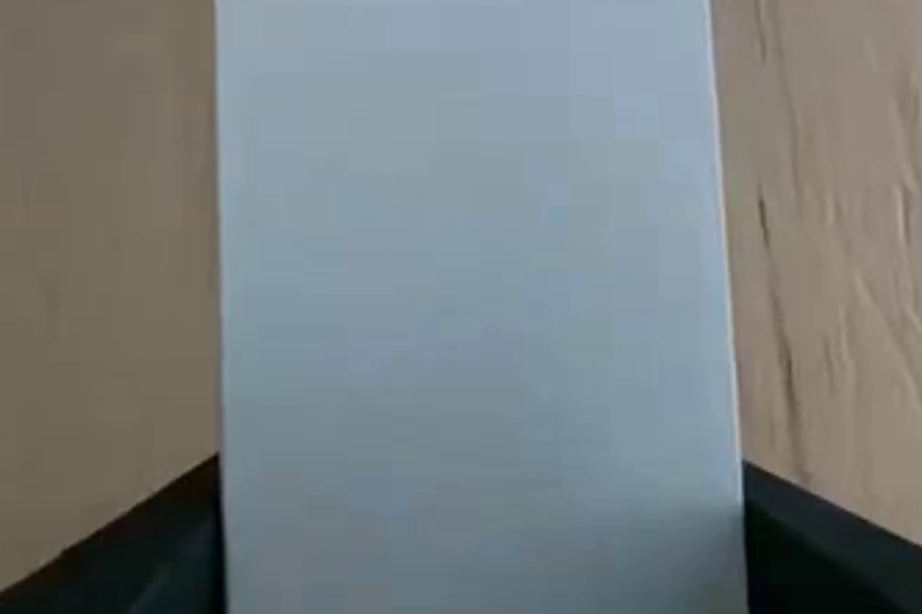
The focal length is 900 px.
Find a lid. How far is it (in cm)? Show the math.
Pixel: (473, 329)
Endpoints: (222, 337), (727, 319)
Apparent size = sqrt((727 - 222)**2 + (337 - 319)**2) = 505 px
Actual size ~ 4.5 cm
Depth = focal length * actual size / apparent size = 900 * 4.5 / 505 = 8.0 cm
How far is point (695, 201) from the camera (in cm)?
8.1
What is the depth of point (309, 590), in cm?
7.8
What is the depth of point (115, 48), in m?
0.140
